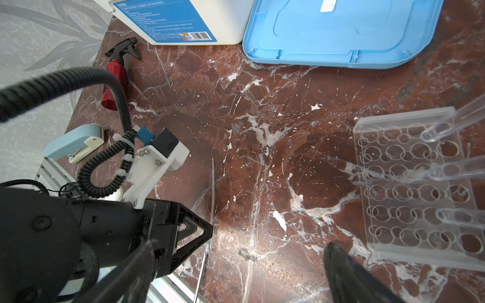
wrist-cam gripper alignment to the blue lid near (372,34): 7 inches to the right and 5 inches up.
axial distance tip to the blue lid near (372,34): 8 inches.
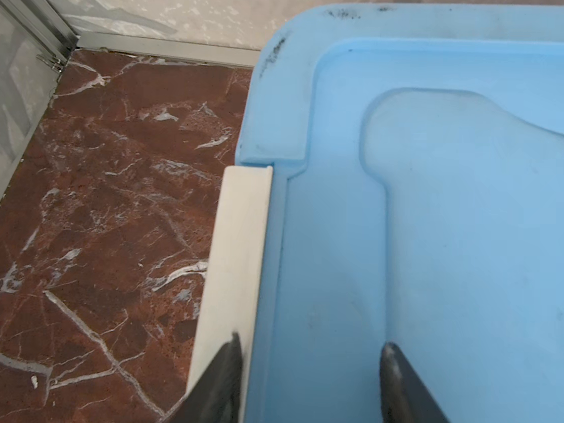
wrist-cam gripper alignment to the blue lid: 3 inches to the right and 1 inch up.
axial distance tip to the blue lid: 2 inches.
